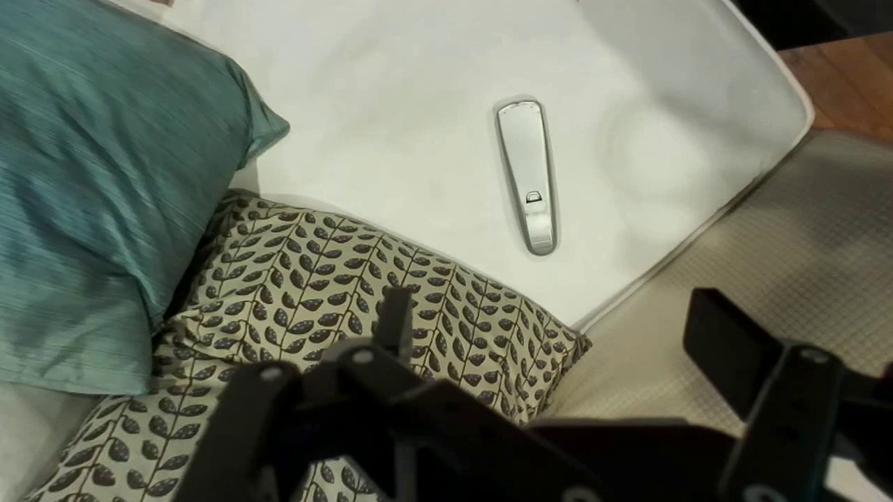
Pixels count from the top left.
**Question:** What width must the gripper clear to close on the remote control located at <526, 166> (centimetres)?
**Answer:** 4.5

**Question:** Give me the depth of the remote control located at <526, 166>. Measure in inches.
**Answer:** 21.3

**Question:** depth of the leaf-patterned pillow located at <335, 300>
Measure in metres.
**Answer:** 0.493

